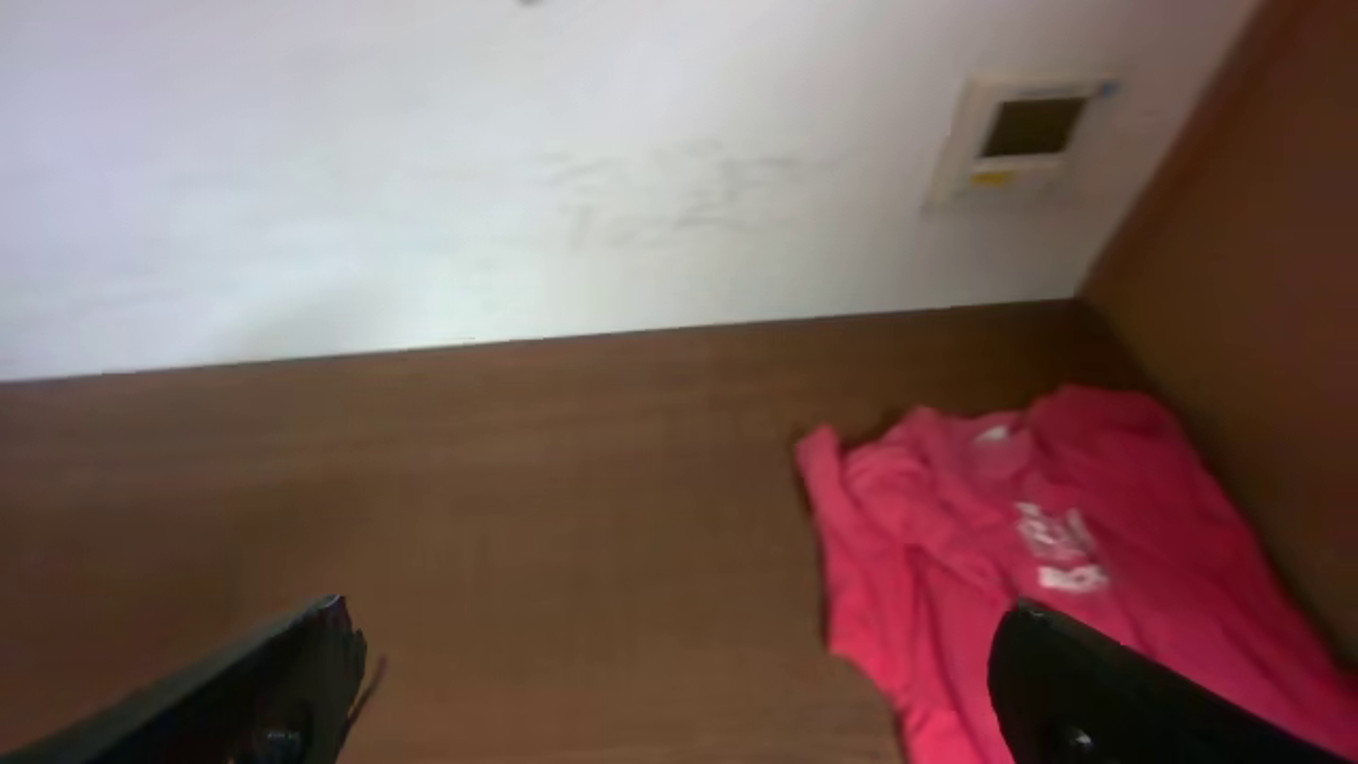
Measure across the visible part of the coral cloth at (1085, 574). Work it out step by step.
Actual size: about 35.3 cm
Opposite edges: (825, 577), (1269, 572)
Apparent size = sqrt((1269 - 825)^2 + (577 - 572)^2) = 444 px
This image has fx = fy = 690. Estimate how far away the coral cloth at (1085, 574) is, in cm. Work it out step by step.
Distance from the camera = focal length * actual size / apparent size = 690 * 35.3 / 444 = 54.9 cm
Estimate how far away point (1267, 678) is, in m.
0.491
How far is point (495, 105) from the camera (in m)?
0.515
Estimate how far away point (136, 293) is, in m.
0.599
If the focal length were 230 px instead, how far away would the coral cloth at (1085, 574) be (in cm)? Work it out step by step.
Distance from the camera = focal length * actual size / apparent size = 230 * 35.3 / 444 = 18.3 cm
